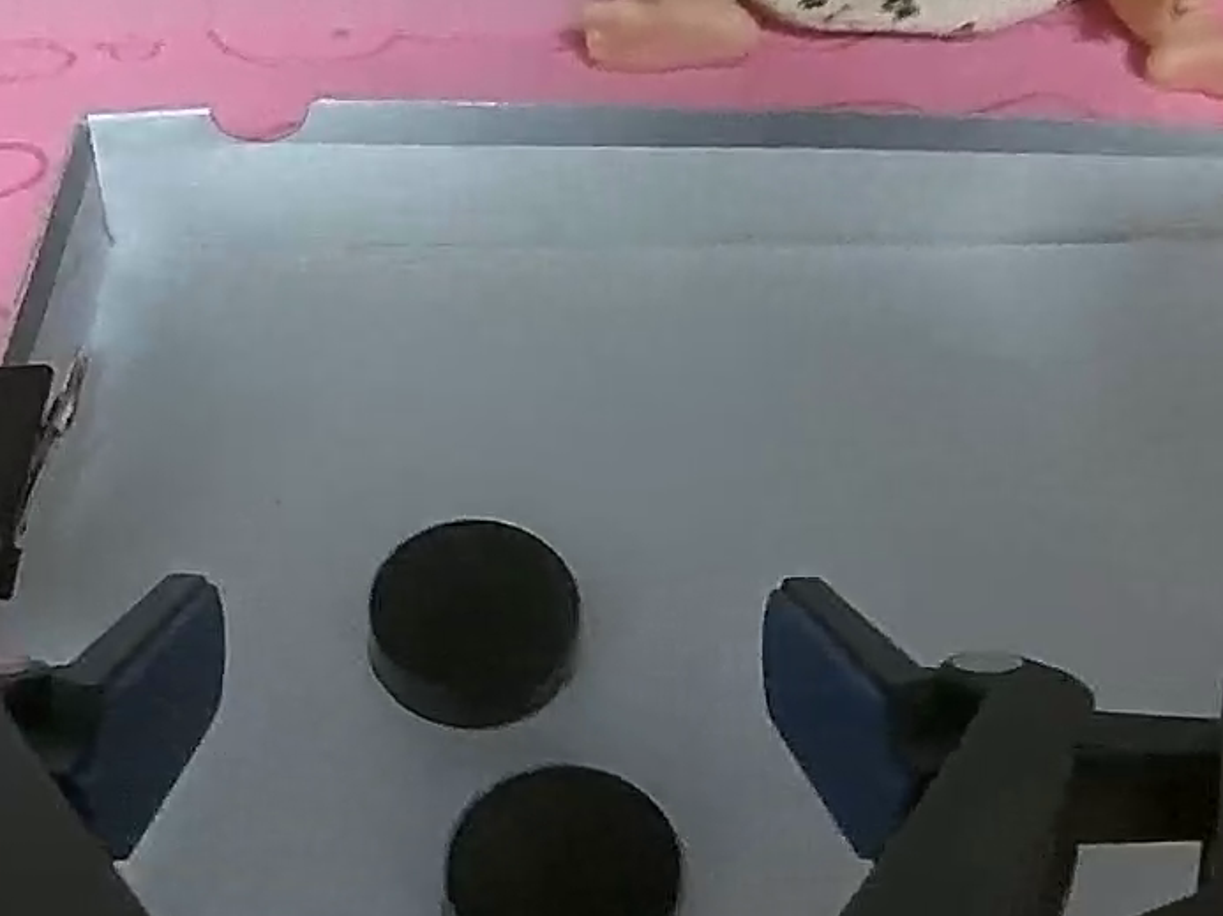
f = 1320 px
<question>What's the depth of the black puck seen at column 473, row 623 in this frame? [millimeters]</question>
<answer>about 200 millimeters</answer>
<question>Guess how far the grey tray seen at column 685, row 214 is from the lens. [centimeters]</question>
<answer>about 27.9 centimeters</answer>
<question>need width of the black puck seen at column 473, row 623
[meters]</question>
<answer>about 0.033 meters</answer>
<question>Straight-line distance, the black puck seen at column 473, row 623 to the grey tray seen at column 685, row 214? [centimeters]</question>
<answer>about 11.3 centimeters</answer>
